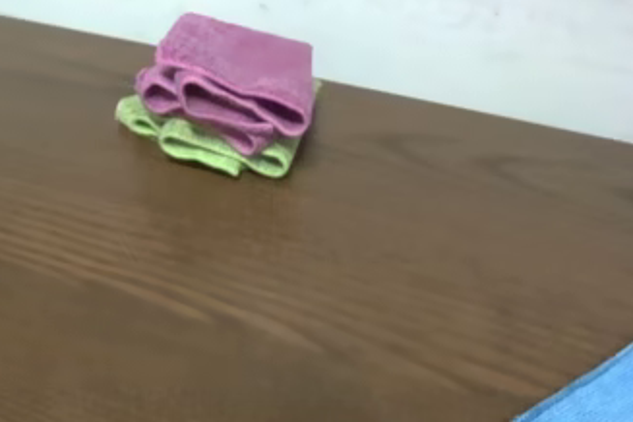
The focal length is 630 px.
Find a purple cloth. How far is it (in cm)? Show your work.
Position in the image: (231, 78)
Endpoints: (154, 66), (309, 108)
Span in the image = sqrt((309 - 154)^2 + (108 - 66)^2) = 161 px
Actual span: about 10.7 cm
Depth = focal length * actual span / span in the image = 630 * 10.7 / 161 = 41.9 cm
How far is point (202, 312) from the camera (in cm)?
34.5
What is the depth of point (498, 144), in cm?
54.1
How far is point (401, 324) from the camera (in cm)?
35.1
